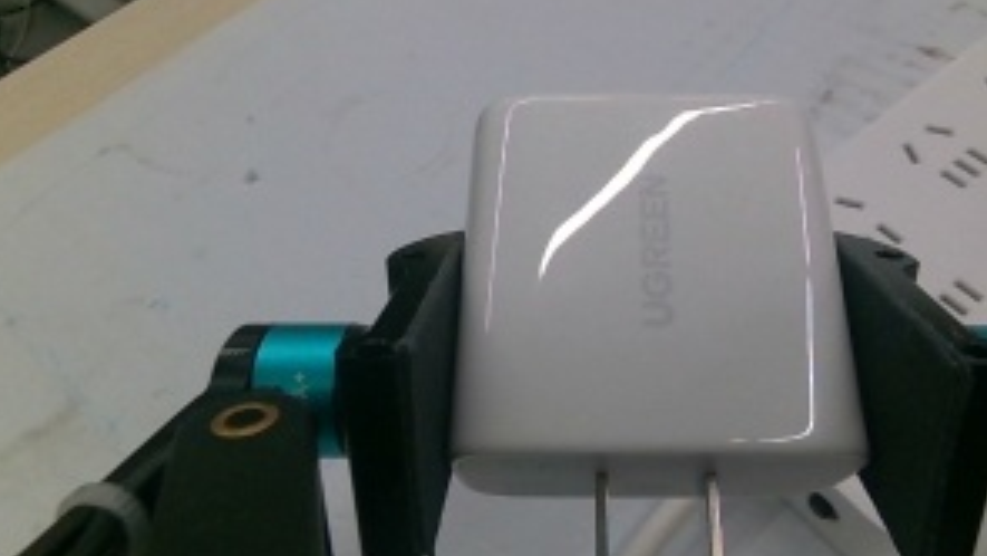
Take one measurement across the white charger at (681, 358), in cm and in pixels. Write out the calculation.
Physical size ≈ 4.8 cm
Edge pixels: (460, 358), (848, 358)
Size in the image = 848 - 460 = 388 px
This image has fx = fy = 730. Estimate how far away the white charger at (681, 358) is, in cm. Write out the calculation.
Depth = focal length * physical size / size in the image = 730 * 4.8 / 388 = 9.0 cm
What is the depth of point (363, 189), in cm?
26.7
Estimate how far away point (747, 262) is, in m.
0.10
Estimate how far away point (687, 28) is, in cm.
30.2
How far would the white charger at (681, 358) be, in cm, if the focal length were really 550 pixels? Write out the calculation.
Depth = focal length * physical size / size in the image = 550 * 4.8 / 388 = 6.8 cm
